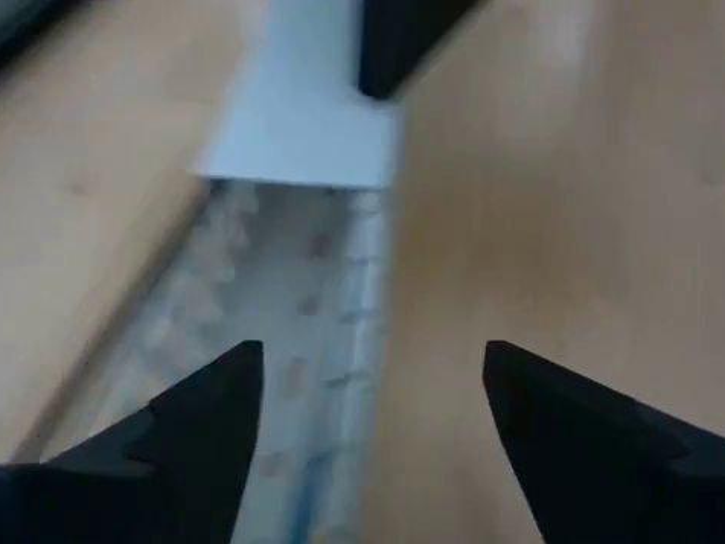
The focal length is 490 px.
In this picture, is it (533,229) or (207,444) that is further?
(533,229)

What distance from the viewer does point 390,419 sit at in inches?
5.36

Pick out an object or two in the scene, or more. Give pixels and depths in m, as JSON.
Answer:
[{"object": "uncovered stretch", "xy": [300, 304], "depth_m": 0.159}]

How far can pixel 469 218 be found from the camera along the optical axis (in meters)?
0.175

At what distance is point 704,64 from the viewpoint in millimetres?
214

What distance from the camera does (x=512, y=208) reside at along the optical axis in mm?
177

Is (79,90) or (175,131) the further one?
(79,90)

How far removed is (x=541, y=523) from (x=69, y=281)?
16.5cm

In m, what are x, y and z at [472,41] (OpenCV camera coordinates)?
(0.052, -0.108, 0.236)

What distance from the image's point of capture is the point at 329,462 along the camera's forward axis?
0.130 m

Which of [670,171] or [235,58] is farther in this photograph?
[235,58]

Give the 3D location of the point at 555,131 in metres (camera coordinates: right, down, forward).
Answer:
(0.075, -0.055, 0.197)

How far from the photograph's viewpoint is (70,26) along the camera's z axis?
27.7cm

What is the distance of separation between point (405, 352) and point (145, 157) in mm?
140

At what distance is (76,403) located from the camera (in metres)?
0.144

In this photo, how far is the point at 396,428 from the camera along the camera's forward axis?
5.30 inches

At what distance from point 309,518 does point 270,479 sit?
15 millimetres

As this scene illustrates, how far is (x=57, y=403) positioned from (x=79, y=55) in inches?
7.96
